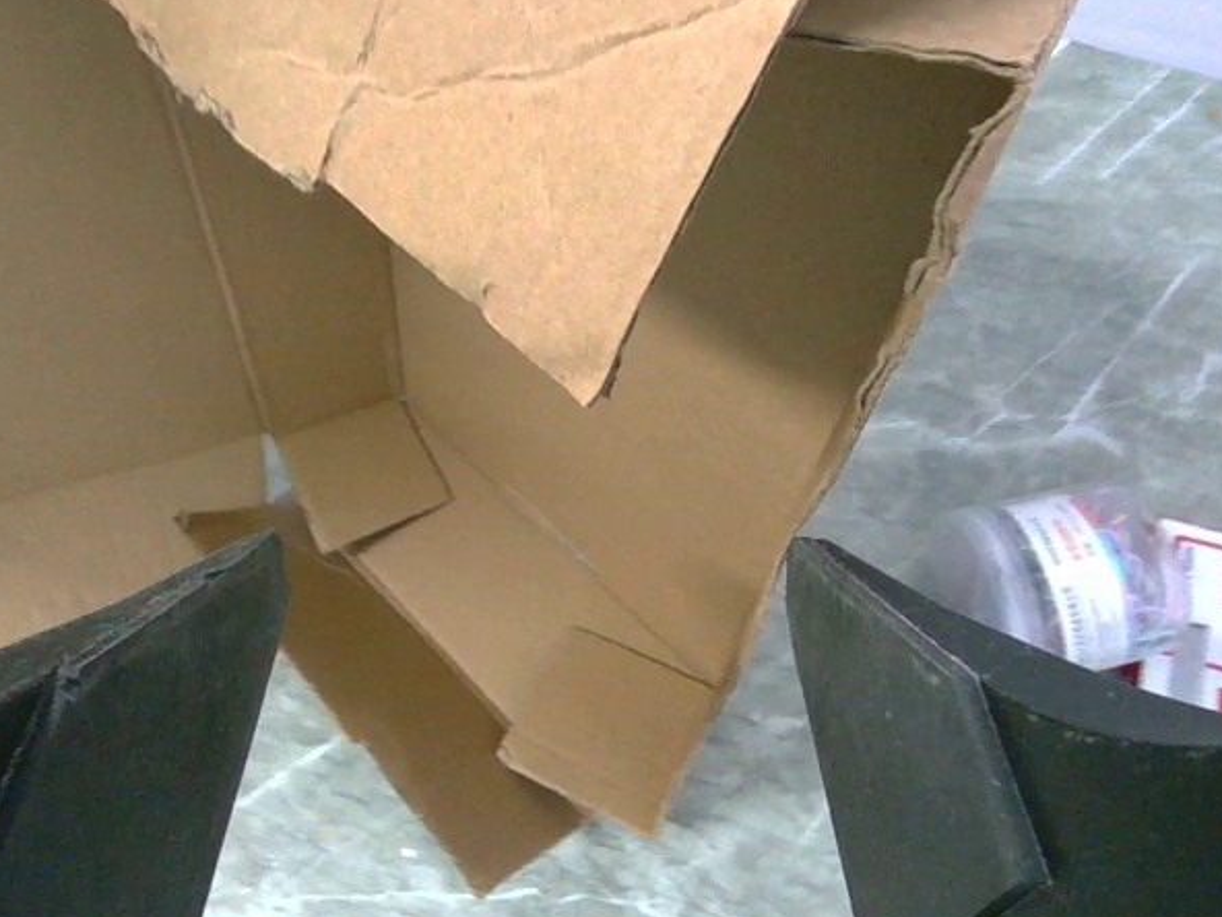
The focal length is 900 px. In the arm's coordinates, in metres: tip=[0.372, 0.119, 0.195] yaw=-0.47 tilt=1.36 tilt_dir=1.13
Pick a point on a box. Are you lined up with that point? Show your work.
Box: at (558, 275)
Going straight down, the gripper lands at: (632, 738)
Error right in the picture ≈ 0.013 m, ignoring height (the point only appears left of the landing spot because of the viewpoint)
Error up in the picture ≈ 0.012 m
Picture right, in the arm's axes = (cos(yaw), sin(yaw)) = (cos(-0.47), sin(-0.47)) = (0.892, -0.453)
Picture up, in the arm's axes = (-sin(yaw), cos(yaw)) = (0.453, 0.892)
Move = error right × picture right + error up × picture up = 0.013 × (0.892, -0.453) + 0.012 × (0.453, 0.892) = (0.017, 0.005) m
New position = tip + move = (0.372, 0.119) + (0.017, 0.005) = (0.389, 0.124) m
Length of the move = √(0.017² + 0.005²) = 0.018 m
Lined up (within 0.02 m)? 0.018 < 0.02, so yes
